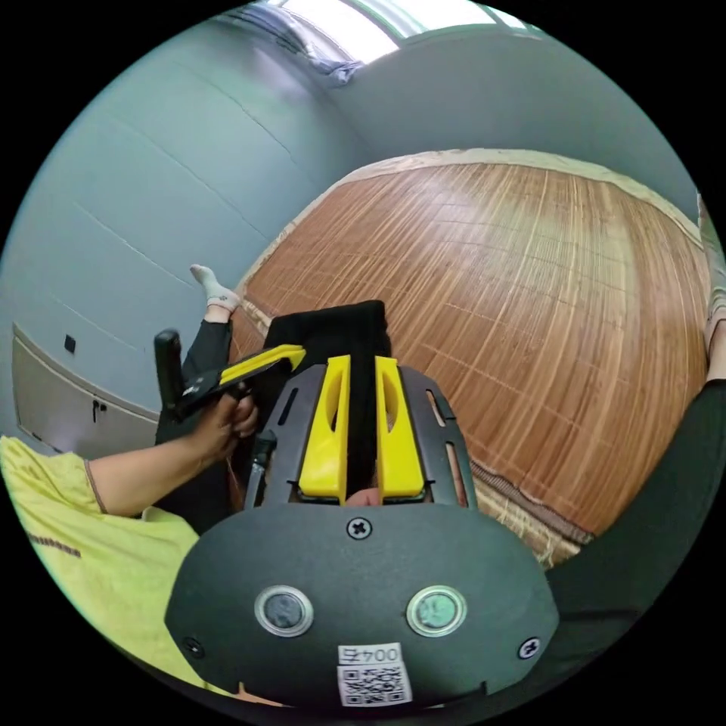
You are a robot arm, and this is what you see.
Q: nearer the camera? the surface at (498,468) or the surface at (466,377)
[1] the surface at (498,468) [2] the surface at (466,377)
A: [1] the surface at (498,468)
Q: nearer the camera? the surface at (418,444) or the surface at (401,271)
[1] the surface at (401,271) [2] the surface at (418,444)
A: [2] the surface at (418,444)
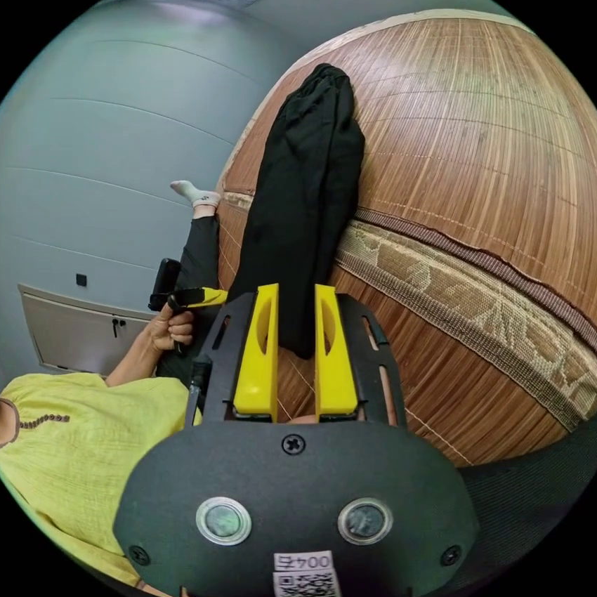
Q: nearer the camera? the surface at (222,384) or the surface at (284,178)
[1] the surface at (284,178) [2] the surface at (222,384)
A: [2] the surface at (222,384)
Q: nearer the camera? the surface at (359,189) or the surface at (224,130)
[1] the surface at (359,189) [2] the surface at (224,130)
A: [1] the surface at (359,189)
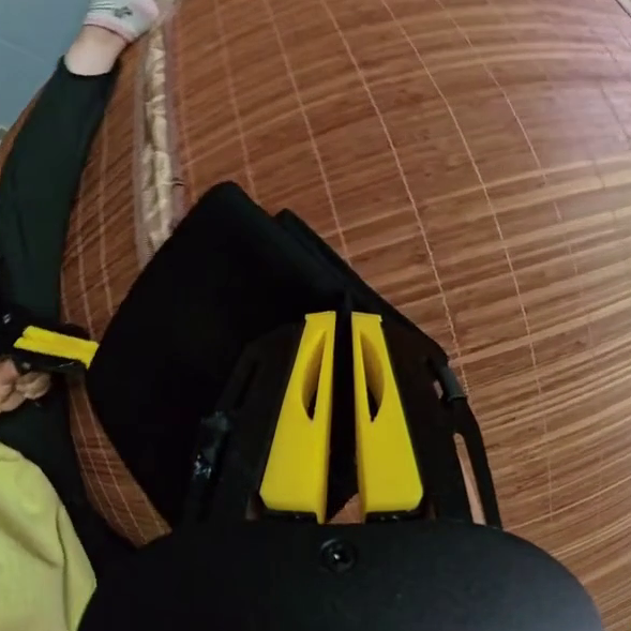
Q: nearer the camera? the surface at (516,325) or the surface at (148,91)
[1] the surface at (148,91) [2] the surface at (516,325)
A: [2] the surface at (516,325)
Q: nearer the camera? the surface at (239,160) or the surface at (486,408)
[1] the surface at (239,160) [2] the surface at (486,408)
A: [2] the surface at (486,408)
